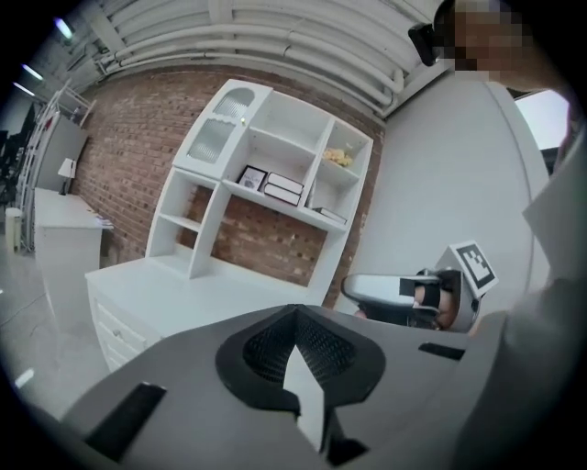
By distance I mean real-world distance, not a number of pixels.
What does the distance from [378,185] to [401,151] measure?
35.2cm

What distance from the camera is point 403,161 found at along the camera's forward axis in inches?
32.97

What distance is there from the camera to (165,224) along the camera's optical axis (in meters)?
0.597

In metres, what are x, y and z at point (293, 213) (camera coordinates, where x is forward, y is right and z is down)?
(0.784, -0.002, -0.121)

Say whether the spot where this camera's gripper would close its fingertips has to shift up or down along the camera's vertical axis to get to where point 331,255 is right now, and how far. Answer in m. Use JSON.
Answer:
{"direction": "down", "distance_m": 0.074}

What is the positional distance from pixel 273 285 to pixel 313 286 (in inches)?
10.35

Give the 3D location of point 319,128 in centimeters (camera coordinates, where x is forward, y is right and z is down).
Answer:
(80.9, 17.4, -72.7)

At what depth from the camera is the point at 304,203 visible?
0.679 m

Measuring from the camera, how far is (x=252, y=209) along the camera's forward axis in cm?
91.9

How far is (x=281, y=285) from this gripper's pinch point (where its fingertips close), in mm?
846

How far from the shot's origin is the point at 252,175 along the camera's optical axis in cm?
82.5

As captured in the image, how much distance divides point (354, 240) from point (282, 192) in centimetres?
75.4

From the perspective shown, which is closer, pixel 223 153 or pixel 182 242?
pixel 223 153

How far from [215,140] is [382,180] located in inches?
48.86

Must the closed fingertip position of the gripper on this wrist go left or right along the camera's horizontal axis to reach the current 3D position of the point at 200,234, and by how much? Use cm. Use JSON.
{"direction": "left", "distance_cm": 44.9}

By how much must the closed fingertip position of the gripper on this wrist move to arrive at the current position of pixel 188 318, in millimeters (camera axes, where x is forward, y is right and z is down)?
(271, -389, 248)

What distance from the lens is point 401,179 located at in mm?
830

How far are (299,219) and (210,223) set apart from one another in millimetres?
577

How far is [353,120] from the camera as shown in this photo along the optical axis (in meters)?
1.050

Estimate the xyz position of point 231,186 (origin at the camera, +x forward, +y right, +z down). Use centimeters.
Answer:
(63.7, -31.3, -23.9)

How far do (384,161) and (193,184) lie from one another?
60.73 inches

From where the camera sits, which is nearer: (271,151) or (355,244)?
(271,151)

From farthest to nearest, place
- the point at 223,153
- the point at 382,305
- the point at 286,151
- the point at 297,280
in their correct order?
the point at 297,280 → the point at 286,151 → the point at 223,153 → the point at 382,305

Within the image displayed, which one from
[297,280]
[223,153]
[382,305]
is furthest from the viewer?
[297,280]

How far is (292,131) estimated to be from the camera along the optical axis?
87.9 cm

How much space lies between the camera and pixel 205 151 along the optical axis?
559 mm

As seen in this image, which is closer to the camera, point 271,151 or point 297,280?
point 271,151
